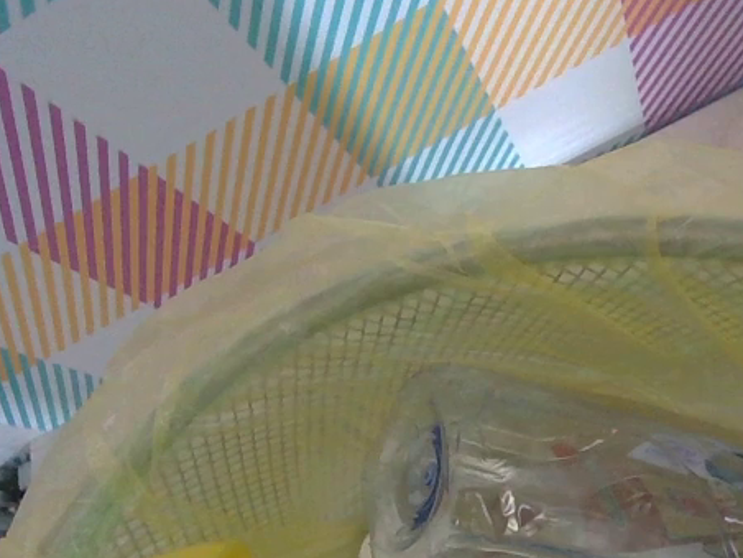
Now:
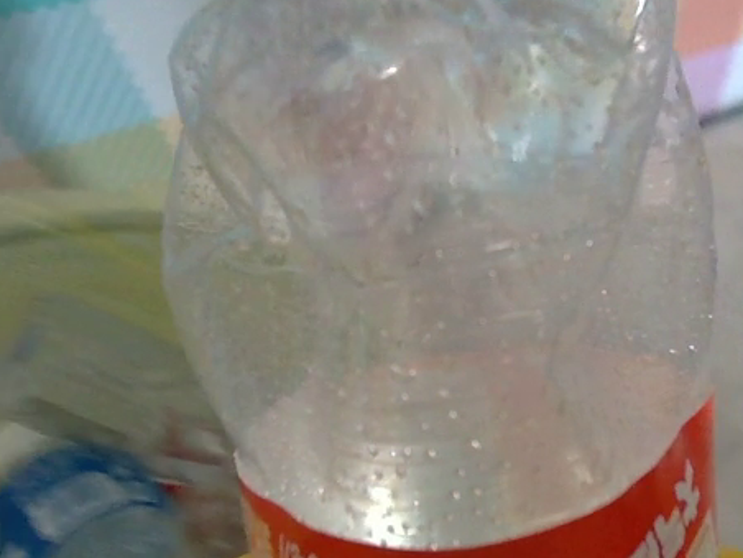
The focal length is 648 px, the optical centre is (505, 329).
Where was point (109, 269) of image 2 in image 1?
[544, 321]
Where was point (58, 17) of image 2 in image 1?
out of view
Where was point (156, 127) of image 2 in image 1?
[439, 9]
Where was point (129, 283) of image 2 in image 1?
[570, 337]
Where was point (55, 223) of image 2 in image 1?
[459, 260]
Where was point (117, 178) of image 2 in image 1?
[394, 93]
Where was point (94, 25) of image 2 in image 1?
out of view
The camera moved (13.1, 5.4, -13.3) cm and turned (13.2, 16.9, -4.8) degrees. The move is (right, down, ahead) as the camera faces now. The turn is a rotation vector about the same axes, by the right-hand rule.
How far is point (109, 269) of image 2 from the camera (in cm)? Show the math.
Same point in image 1: (544, 321)
Lens distortion: small
Without the rotation = (544, 321) rotated by (-13.2, -16.9, 4.8) degrees = (342, 470)
Disparity in x = 342 − 109 = 233 px
Pixels from centre = 342 − 505 = -163 px
Depth = (focal length × move right − pixels from centre × move ahead) ÷ disparity = (648 × 13.1 − (-163) × (-13.3)) ÷ 233 = (8488.8 − 2167.9) ÷ 233 = 6320.9 ÷ 233 = 27.1 cm
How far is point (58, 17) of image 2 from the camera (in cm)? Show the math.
Same point in image 1: out of view, so can't triangulate
Estimated depth ≈ 37.9 cm
